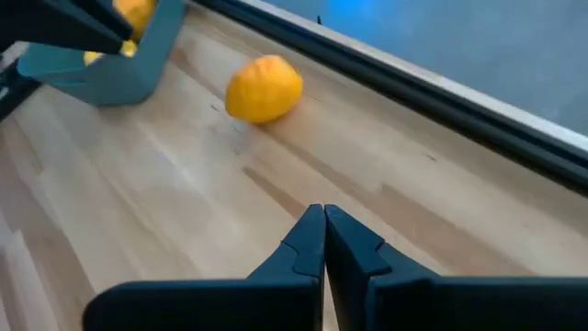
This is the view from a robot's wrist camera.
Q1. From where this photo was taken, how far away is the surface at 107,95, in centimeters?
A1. Roughly 36.1cm from the viewpoint.

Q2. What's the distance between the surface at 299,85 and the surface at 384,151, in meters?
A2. 0.101m

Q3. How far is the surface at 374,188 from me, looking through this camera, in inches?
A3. 9.8in or so.

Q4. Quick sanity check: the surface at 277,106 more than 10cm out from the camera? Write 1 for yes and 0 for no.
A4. 1

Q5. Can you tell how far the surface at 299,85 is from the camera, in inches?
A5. It's 11.2in away.

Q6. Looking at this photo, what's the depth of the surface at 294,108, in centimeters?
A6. Approximately 30.6cm.

